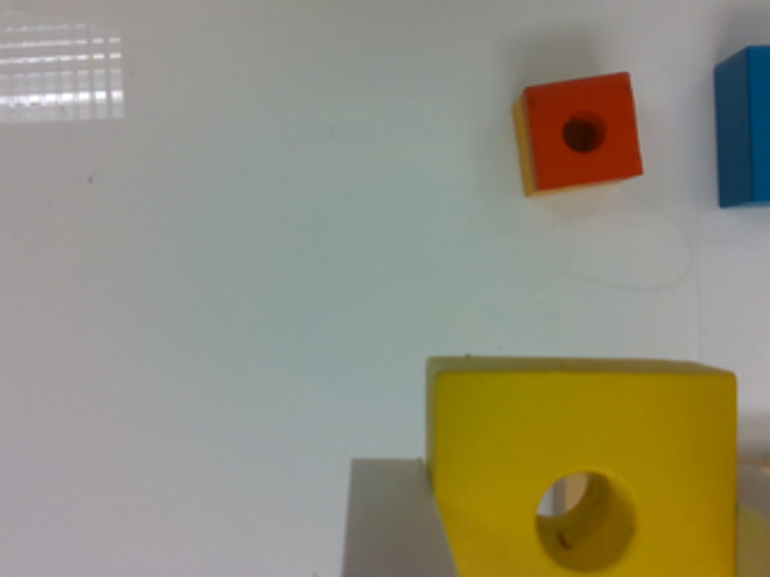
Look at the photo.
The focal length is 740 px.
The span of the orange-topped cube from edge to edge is 4.4 centimeters.
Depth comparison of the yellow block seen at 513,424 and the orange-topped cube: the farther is the orange-topped cube.
